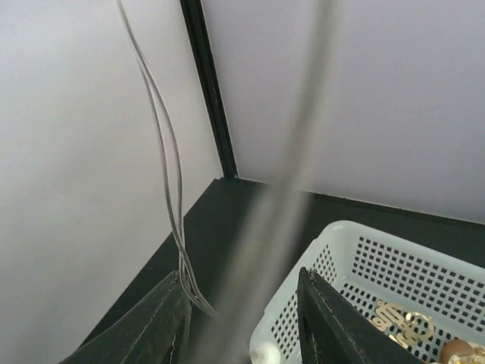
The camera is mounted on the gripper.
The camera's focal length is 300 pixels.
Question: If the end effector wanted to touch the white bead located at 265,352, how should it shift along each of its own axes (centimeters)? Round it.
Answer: right by 2 cm, down by 27 cm, forward by 17 cm

